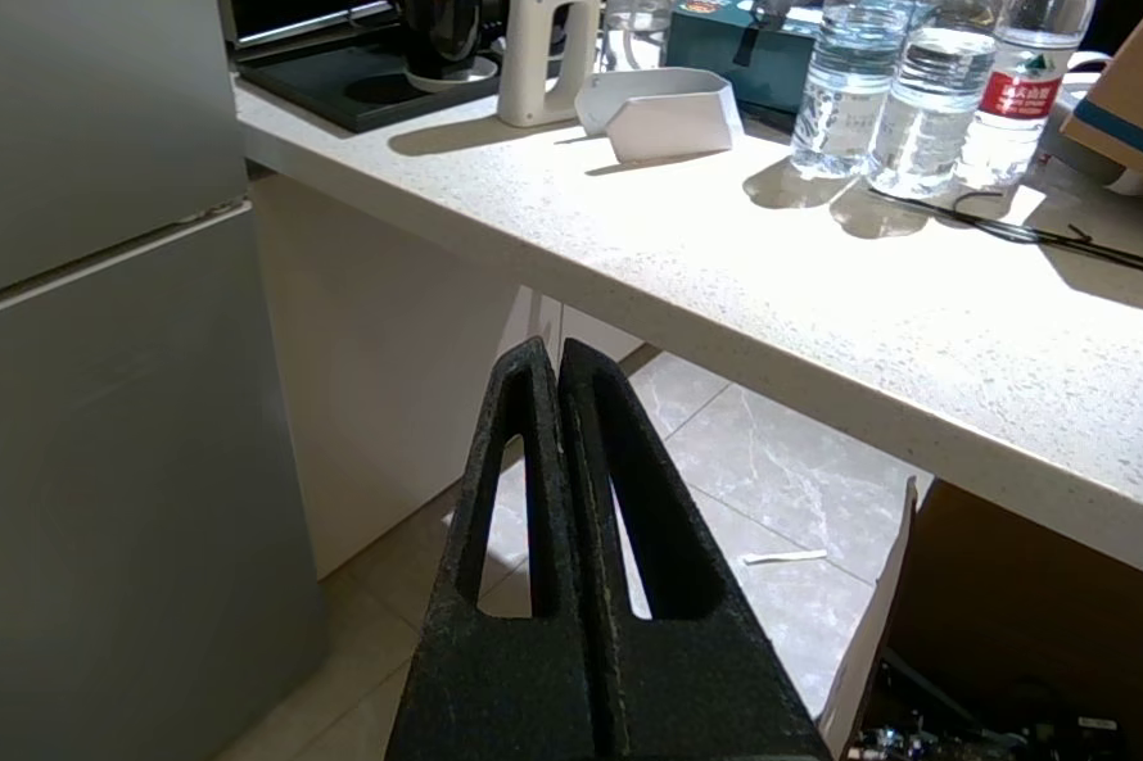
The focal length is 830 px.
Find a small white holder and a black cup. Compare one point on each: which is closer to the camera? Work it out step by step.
Small white holder: at (662, 112), depth ≈ 71.7 cm
Black cup: at (438, 0), depth ≈ 80.6 cm
Compare the depths: 71.7 < 80.6
Closer: small white holder
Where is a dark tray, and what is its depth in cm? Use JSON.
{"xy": [335, 77], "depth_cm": 88.1}
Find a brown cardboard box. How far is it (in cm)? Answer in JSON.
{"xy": [1021, 610], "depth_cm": 109.4}
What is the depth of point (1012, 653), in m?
1.124
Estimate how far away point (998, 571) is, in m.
1.091
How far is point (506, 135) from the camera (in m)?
0.785
